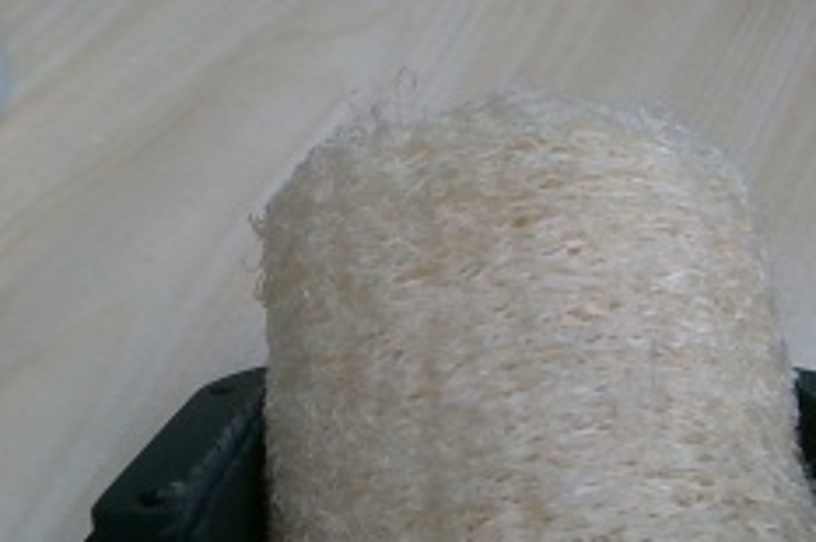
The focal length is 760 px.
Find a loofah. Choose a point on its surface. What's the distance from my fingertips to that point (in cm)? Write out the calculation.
Where the fingertips would meet: pixel (530, 421), depth: about 11.4 cm
Loofah: pixel (530, 477), depth: about 5.4 cm
Forward = object depth - fingertip depth = 5.4 - 11.4 = -6.0 cm
Right of the fingertips: about -0.5 cm
Down from the fingertips: about 0.0 cm
Straight-line distance = sqrt(forward^2 + right^2 + down^2) = sqrt((-6.0)^2 + (-0.5)^2 + 0.0^2) = 6.0 cm
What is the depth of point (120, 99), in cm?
17.4
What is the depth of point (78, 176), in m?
0.164
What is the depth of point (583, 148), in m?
0.061
